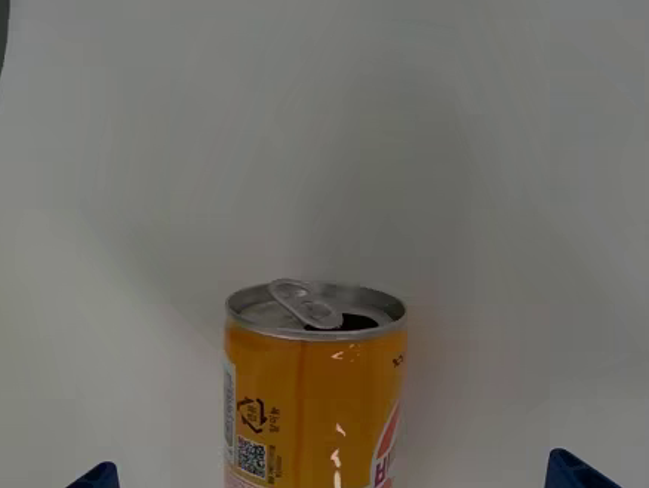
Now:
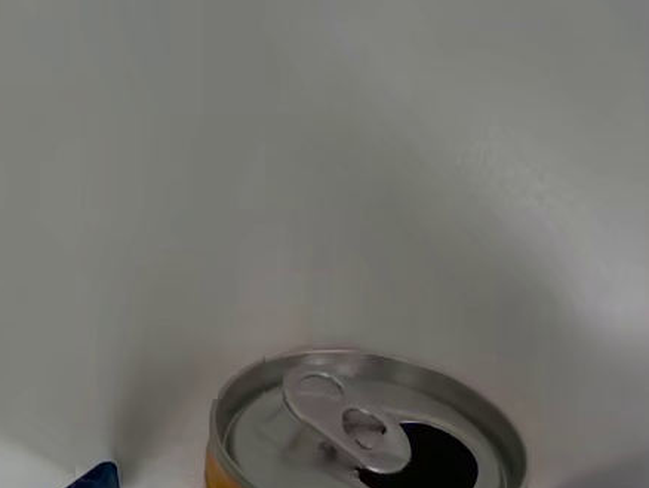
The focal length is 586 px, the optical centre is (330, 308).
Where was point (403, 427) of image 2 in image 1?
[343, 313]
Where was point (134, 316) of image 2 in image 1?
[205, 270]
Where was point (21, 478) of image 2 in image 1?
[142, 383]
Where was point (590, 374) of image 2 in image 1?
[475, 290]
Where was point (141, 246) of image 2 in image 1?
[208, 226]
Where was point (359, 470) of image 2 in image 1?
[308, 330]
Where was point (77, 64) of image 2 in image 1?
[175, 126]
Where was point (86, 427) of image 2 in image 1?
[179, 346]
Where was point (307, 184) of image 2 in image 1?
[295, 181]
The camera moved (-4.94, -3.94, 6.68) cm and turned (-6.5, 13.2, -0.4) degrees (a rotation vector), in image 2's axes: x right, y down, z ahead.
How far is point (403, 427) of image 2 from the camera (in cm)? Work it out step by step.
Same point in image 1: (343, 313)
Lens distortion: small
Corrected for the turn = (343, 313) rotated by (6.5, -13.2, 0.4) degrees = (206, 245)
Shift in x = 206 - 403 = -197 px
Pixels from centre = 206 - 330 = -124 px
Depth = (focal length · move right - pixels from centre · move ahead) / shift = (586 · (-4.94) - (-124) · 6.68) / (-197) = (-2894.84 - (-828.32)) / (-197) = -2066.52 / (-197) = 10.5 cm
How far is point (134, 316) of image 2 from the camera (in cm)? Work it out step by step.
Same point in image 1: (205, 270)
Lens distortion: small
Corrected for the turn = (205, 270) rotated by (6.5, -13.2, 0.4) degrees = (51, 195)
Shift in y = 195 - 316 = -121 px
Pixels from centre = 195 - 308 = -113 px
Depth = (focal length · move down - pixels from centre · move ahead) / shift = (586 · (-3.94) - (-113) · 6.68) / (-121) = (-2308.84 - (-754.84)) / (-121) = -1554 / (-121) = 12.8 cm
